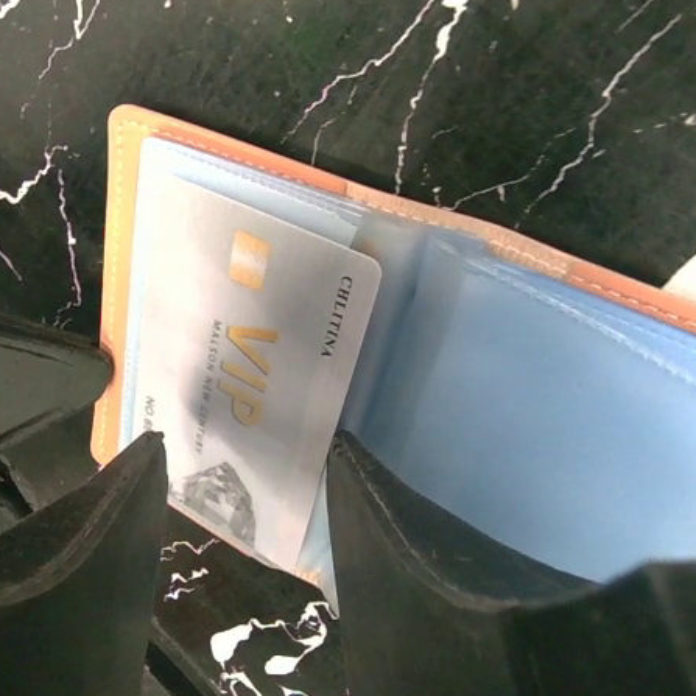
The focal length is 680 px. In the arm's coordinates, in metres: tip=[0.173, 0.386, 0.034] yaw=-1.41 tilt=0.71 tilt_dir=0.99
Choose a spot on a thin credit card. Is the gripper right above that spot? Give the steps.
Thin credit card: pixel (254, 299)
Where the gripper would land: (258, 432)
Error right in the picture ≈ -0.001 m
Error up in the picture ≈ 0.033 m
Picture right, in the arm's axes = (cos(yaw), sin(yaw)) = (cos(-1.41), sin(-1.41)) = (0.160, -0.987)
Picture up, in the arm's axes = (-sin(yaw), cos(yaw)) = (0.987, 0.160)
Move = error right × picture right + error up × picture up = -0.001 × (0.160, -0.987) + 0.033 × (0.987, 0.160) = (0.032, 0.006) m
New position = tip + move = (0.173, 0.386) + (0.032, 0.006) = (0.205, 0.392) m
Length of the move = √(0.032² + 0.006²) = 0.033 m
Lined up (within 0.02 m)? 0.033 ≥ 0.02, so no
